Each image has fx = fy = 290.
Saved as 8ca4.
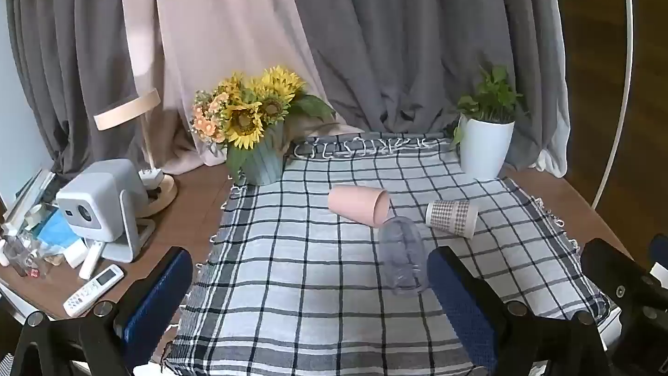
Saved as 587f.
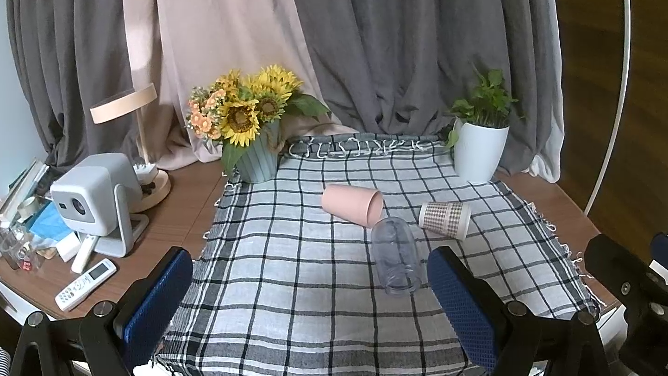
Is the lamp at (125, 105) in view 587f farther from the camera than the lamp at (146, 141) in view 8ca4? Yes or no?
No
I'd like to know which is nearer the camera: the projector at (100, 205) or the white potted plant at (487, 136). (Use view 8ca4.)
The projector
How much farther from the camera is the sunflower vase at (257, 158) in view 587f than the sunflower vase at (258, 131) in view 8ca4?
12.4 cm
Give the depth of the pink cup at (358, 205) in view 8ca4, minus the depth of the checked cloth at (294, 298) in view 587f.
10.9 cm
